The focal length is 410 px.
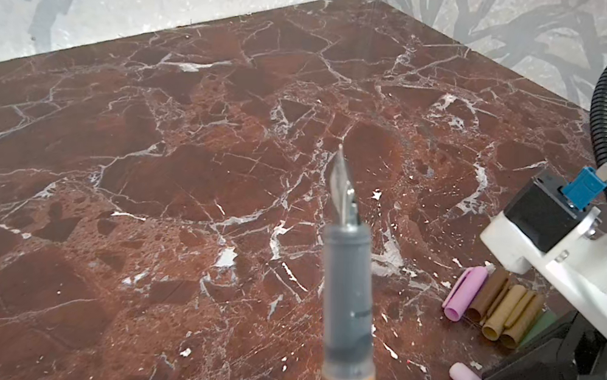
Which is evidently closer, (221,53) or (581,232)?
(581,232)

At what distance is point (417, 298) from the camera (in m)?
0.32

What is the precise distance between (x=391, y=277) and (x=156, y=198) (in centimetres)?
21.4

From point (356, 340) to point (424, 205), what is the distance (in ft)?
1.10

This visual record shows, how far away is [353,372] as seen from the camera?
0.08 metres

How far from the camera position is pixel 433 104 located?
543 millimetres

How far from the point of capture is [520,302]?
1.004ft

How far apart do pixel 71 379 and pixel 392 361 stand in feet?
0.67

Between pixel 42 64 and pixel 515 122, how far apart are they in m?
0.58

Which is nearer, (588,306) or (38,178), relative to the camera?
(588,306)

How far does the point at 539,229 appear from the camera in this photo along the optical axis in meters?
0.20

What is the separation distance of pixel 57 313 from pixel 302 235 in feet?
0.59

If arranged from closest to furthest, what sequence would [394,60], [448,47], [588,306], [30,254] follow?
1. [588,306]
2. [30,254]
3. [394,60]
4. [448,47]

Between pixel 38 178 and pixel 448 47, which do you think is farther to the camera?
pixel 448 47

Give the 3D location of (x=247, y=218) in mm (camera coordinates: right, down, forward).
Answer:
(-47, 24, 368)

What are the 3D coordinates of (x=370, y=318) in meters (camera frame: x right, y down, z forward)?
(0.015, 0.026, 0.087)

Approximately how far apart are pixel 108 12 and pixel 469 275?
55.4 centimetres

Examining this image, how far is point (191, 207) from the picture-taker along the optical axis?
0.37m

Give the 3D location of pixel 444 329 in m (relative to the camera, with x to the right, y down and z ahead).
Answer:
(0.110, 0.101, 0.299)

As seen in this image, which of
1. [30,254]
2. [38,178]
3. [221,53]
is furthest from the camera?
[221,53]

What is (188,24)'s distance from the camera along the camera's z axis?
2.056 ft

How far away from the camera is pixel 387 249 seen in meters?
0.35

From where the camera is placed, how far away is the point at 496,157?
468 millimetres
